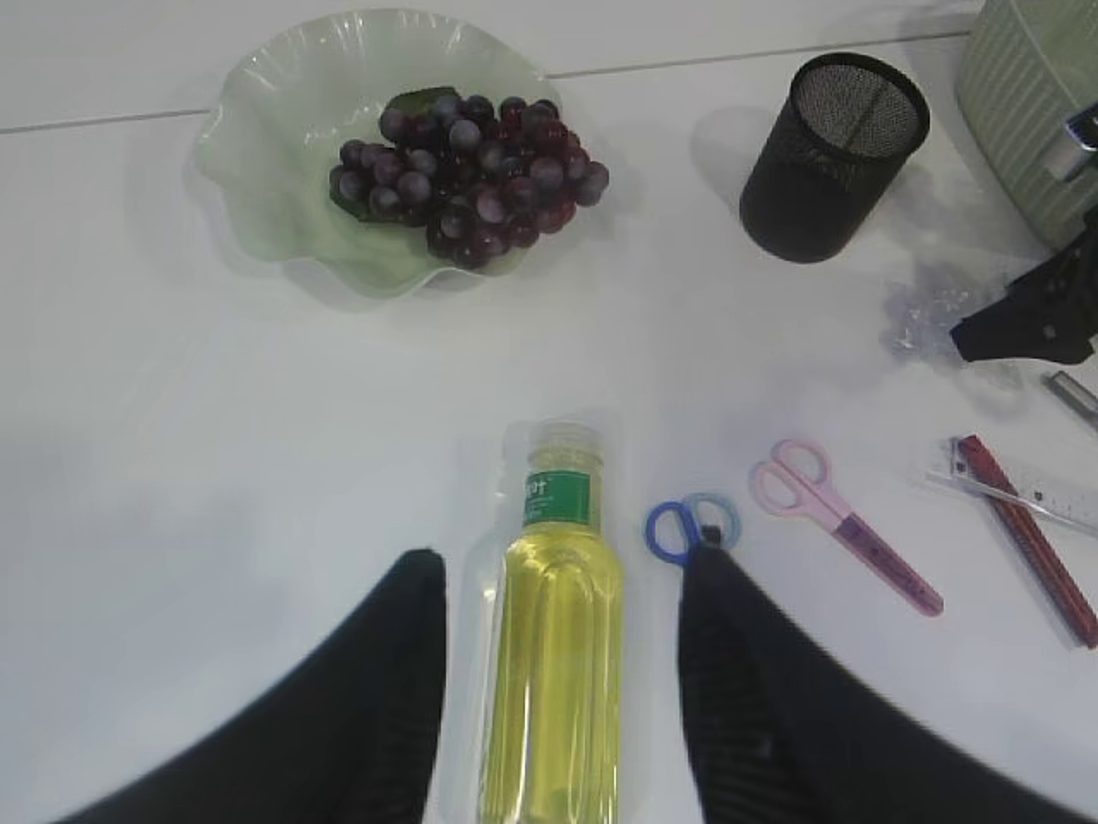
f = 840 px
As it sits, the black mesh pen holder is 10.3 cm tall.
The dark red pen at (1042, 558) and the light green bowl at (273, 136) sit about 52.0 cm from each other.
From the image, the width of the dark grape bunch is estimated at 11.1 cm.
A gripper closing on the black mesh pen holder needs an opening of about 7.6 cm.
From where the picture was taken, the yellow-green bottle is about 38.7 cm away.
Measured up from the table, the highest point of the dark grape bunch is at 10.0 cm.
